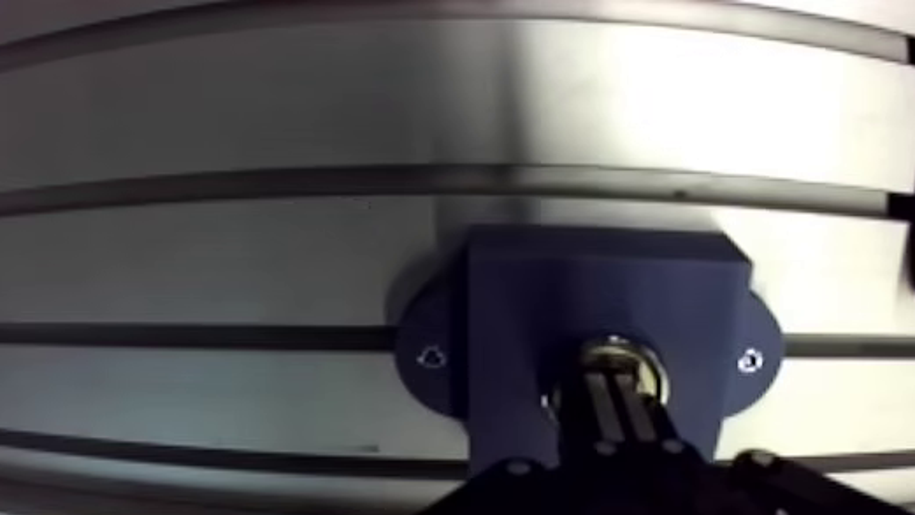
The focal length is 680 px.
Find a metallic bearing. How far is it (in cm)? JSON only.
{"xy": [650, 373], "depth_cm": 17.5}
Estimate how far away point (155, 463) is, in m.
0.233
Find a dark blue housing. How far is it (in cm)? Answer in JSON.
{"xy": [599, 290], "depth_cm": 17.2}
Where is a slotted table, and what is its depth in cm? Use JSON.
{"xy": [187, 246], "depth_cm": 19.3}
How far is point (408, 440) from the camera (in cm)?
22.2
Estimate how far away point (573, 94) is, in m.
0.171
